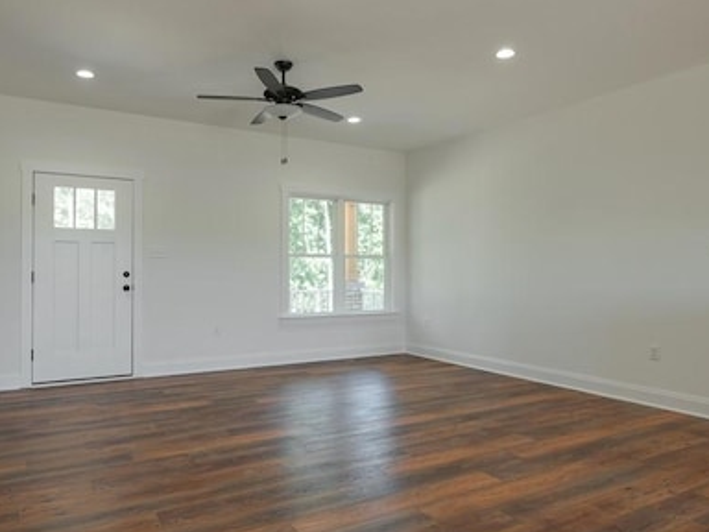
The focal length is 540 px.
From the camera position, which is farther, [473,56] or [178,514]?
[473,56]

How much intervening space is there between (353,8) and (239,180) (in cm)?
314

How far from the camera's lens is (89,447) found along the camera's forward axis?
3288 millimetres

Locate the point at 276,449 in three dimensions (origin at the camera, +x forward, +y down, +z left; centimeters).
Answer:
(332, 114, 49)

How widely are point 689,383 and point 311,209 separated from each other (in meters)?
4.24

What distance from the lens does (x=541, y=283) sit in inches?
219

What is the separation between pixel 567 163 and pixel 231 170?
139 inches

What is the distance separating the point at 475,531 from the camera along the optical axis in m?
2.34

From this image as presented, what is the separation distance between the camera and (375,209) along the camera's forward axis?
7.24 metres

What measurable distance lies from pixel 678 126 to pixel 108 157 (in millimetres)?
5150

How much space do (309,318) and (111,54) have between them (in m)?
3.64

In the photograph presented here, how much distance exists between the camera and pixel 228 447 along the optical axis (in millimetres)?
3336

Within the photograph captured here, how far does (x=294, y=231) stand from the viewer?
655 cm

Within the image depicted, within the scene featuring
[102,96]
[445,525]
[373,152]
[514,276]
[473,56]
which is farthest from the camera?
[373,152]

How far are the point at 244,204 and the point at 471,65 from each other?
299 cm

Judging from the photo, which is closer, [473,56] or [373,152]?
[473,56]

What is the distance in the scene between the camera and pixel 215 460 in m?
3.11

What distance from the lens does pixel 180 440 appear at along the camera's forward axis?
3.46m

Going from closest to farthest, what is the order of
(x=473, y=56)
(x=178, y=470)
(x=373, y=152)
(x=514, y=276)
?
(x=178, y=470) < (x=473, y=56) < (x=514, y=276) < (x=373, y=152)

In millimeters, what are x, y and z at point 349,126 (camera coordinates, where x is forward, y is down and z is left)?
(5989, -1547, 64)

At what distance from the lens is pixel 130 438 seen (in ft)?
11.4

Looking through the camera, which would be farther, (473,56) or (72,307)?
(72,307)

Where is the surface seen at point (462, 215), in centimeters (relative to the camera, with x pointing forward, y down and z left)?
(646, -60, -126)
